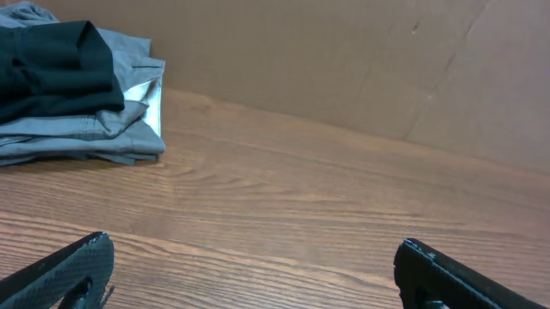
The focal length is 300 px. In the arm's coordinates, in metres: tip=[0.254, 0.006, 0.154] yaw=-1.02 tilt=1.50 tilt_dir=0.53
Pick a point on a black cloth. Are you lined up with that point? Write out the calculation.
Black cloth: at (38, 68)
Spot straight below the gripper: below the image
Error right in the image ≈ -0.233 m
Error up in the image ≈ 0.264 m
Image right, in the arm's axes = (cos(yaw), sin(yaw)) = (cos(-1.02), sin(-1.02)) = (0.523, -0.852)
Image up, in the arm's axes = (-sin(yaw), cos(yaw)) = (0.852, 0.523)
Move = error right × image right + error up × image up = -0.233 × (0.523, -0.852) + 0.264 × (0.852, 0.523) = (0.103, 0.337) m
Goal = tip + move = (0.254, 0.006) + (0.103, 0.337) = (0.357, 0.343) m
Distance to move = √(0.103² + 0.337²) = 0.352 m
Lined up (within 0.02 m)? 0.352 ≥ 0.02, so no
